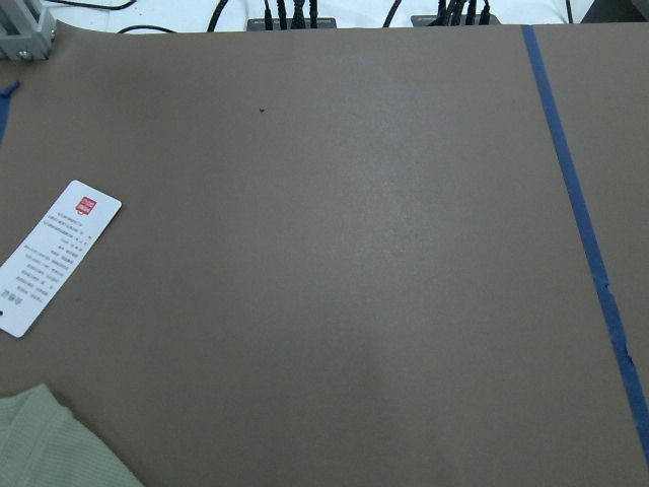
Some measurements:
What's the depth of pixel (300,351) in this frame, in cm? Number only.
27.3
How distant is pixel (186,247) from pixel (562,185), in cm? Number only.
25.9
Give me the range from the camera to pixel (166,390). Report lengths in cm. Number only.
26.2
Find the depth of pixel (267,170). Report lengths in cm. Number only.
32.2
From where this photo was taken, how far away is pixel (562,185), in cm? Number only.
32.7
